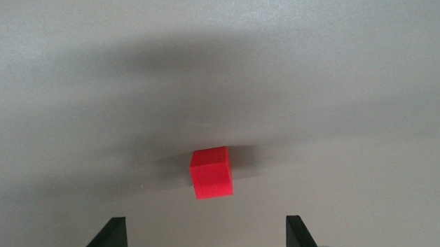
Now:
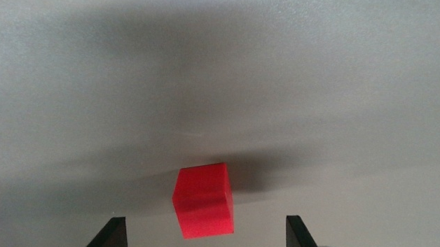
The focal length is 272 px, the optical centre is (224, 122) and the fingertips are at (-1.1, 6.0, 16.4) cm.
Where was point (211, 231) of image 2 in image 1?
[217, 193]
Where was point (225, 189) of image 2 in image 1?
[228, 165]
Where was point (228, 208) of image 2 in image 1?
[229, 178]
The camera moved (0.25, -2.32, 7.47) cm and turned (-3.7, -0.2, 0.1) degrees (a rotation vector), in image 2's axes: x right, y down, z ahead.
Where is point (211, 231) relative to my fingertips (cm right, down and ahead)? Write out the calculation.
Match in image 1: (217, 193)
Lens distortion: small
With the camera's turn undone = (217, 193) rotated by (3.7, 0.2, -0.1) degrees = (218, 175)
Disparity in y = 175 - 231 = -56 px
Pixels from centre = 175 - 122 = 53 px
Depth = (focal length × move down - pixels from centre × move ahead) / disparity = (272 × (-2.32) - 53 × 7.47) / (-56) = (-631.04 - 395.91) / (-56) = -1026.95 / (-56) = 18.3 cm
Right of the camera = (x - centre x) × depth / focal length = (211 - 224) × 18.3 / 272 = -0.9 cm
Down from the camera = (y - centre y) × depth / focal length = (231 - 122) × 18.3 / 272 = 7.3 cm
Offset = (right, down, depth) - fingertips = (-0.9, 7.3, 18.3) - (-1.1, 6.0, 16.4) = (0.2, 1.3, 1.9) cm
Would closing now pinch that exact spot? no
